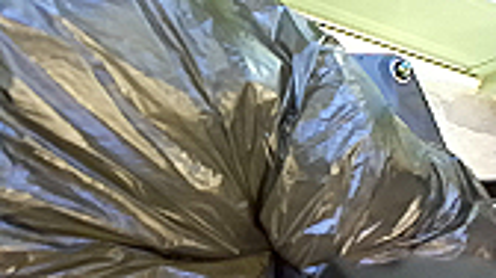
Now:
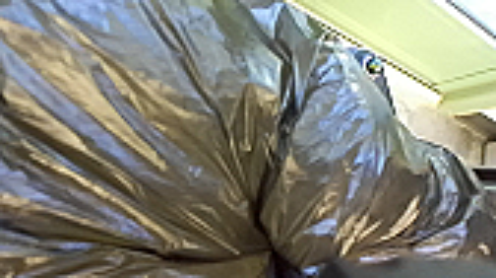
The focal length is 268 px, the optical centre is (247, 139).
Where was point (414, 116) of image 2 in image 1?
[452, 107]
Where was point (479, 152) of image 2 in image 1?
out of view
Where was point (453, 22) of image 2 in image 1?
[479, 0]
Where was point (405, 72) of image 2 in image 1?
[434, 61]
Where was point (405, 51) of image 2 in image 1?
[430, 40]
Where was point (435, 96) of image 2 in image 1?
[473, 81]
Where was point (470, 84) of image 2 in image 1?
out of view
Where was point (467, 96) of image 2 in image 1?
out of view
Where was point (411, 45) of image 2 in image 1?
[435, 33]
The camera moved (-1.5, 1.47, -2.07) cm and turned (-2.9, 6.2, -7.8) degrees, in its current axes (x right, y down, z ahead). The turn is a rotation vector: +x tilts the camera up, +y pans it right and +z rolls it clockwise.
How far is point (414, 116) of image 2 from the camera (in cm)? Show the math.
Match in image 1: (452, 107)
Lens distortion: small
Without the rotation = (452, 107) rotated by (2.9, -6.2, 7.8) degrees = (413, 120)
Shift in y = 120 - 116 = 4 px, too small to triangulate
Depth ≈ 97.5 cm
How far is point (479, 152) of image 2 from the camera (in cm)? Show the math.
Match in image 1: out of view, so can't triangulate
Depth ≈ 110.8 cm
